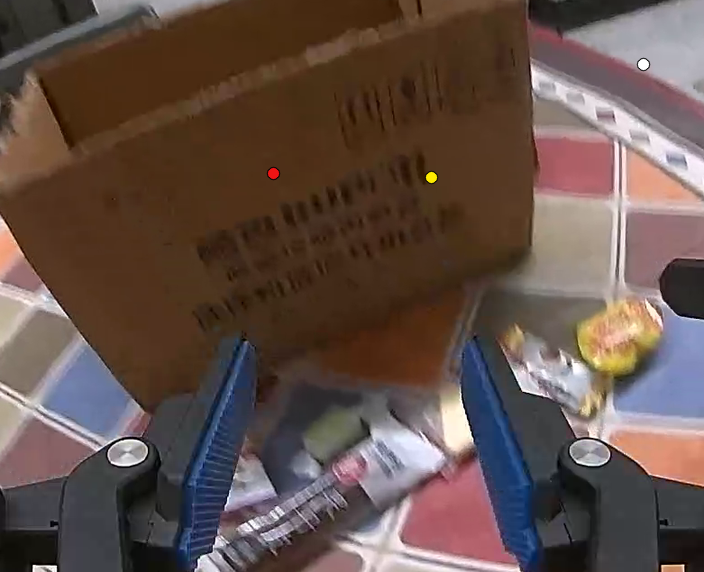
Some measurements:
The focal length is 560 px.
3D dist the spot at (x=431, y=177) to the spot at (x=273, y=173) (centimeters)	7.2
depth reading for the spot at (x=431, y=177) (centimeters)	23.8
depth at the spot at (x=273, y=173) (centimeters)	20.8
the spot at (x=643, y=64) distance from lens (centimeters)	179.7
